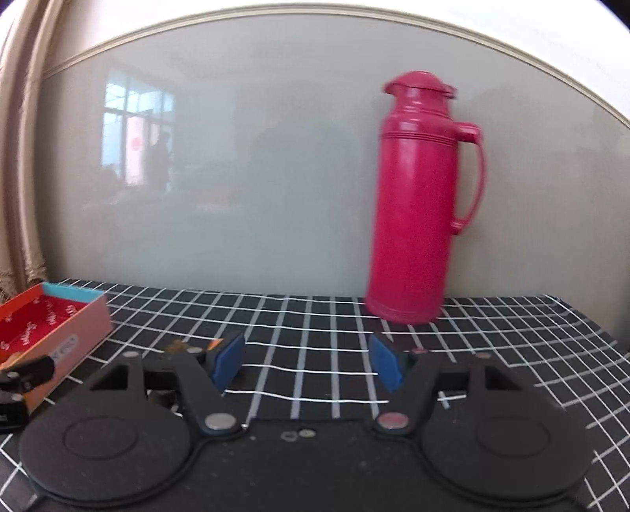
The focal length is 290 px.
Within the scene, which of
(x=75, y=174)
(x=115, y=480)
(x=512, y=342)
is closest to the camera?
(x=115, y=480)

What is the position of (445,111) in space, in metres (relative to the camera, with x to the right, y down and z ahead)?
(0.206, -0.234, 0.358)

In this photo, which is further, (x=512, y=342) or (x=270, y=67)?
(x=270, y=67)

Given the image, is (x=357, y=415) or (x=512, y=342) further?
(x=512, y=342)

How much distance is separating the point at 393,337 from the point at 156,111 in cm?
58.6

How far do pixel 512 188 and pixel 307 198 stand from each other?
1.387ft

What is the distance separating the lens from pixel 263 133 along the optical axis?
18.68 inches

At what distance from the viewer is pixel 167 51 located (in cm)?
42.0

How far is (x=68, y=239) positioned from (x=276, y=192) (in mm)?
540

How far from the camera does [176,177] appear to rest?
49.9 centimetres

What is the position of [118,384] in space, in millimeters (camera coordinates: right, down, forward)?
(-58, 36, 71)

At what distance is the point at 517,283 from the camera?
0.535 m

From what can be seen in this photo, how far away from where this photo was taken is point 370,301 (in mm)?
477

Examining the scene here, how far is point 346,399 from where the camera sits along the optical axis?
28.0cm

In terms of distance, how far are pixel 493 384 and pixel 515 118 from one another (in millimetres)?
627

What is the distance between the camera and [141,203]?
0.514m

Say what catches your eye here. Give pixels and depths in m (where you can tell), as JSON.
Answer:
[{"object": "red box", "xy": [47, 321]}, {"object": "tall pink thermos jug", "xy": [417, 197], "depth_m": 0.391}]

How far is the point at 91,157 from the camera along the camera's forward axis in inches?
19.07
